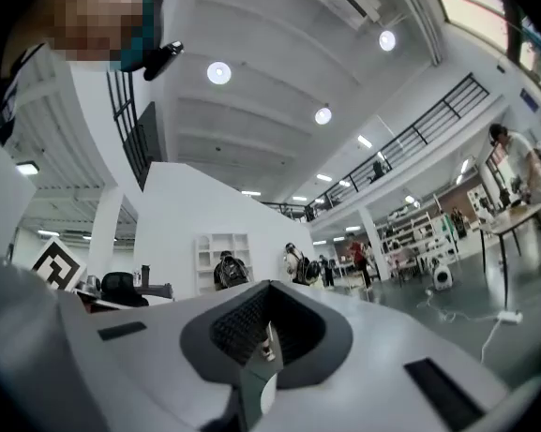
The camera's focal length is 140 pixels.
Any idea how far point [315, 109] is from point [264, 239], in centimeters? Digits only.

574.8

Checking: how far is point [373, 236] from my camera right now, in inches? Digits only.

155.7

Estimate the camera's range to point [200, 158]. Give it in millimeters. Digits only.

6539

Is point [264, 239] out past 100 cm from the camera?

yes

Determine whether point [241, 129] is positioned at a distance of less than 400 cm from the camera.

no

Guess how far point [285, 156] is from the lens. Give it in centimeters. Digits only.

752.6

